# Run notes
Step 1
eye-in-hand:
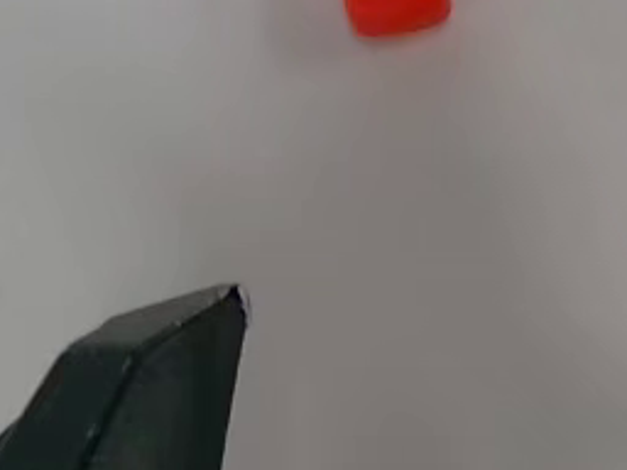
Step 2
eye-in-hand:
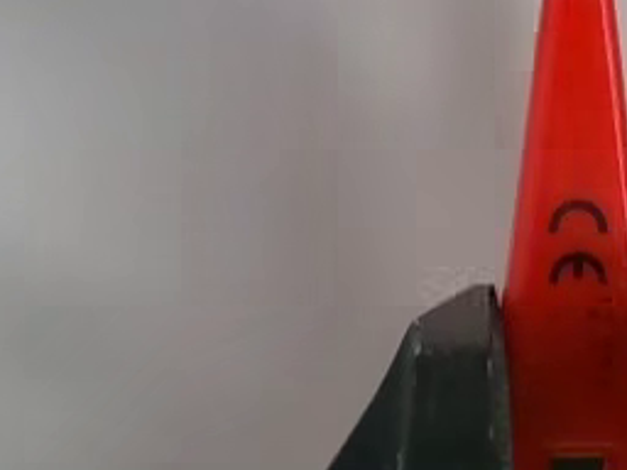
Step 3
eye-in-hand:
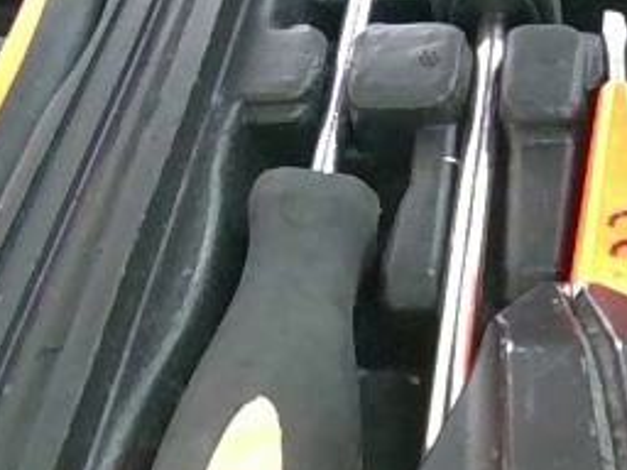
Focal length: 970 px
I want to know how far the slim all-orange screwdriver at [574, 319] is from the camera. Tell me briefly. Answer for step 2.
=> About 87 millimetres from the camera.
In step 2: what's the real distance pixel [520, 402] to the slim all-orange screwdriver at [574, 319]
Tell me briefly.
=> Looks like 9 millimetres.
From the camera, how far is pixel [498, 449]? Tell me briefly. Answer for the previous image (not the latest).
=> 67 millimetres.
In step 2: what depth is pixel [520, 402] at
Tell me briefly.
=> 87 millimetres or so.
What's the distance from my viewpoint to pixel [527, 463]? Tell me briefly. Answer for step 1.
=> About 133 millimetres from the camera.
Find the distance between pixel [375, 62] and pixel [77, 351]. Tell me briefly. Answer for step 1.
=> ~90 millimetres
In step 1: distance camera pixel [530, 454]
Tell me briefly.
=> Estimated at 133 millimetres.
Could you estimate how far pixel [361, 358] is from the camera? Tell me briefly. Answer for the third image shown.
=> About 129 millimetres from the camera.
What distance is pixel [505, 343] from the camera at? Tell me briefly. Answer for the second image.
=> 88 millimetres or so.
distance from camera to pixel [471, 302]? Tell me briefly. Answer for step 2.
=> Approximately 89 millimetres.
